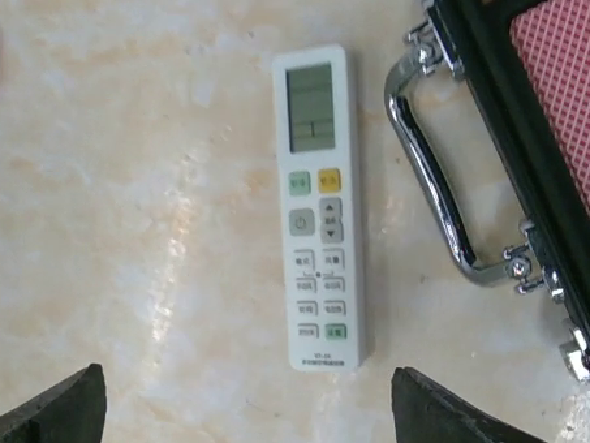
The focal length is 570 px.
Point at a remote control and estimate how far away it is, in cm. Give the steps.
Pixel: (313, 82)
Opposite edges: (311, 49), (328, 371)
Apparent size = √((328 - 311)² + (371 - 49)²) = 322 px
True size ≈ 14.9 cm
Distance = focal length · true size / apparent size = 570 · 14.9 / 322 = 26.4 cm
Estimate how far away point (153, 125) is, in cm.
30.6
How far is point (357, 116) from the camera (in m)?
0.267
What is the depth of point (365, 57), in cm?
26.2
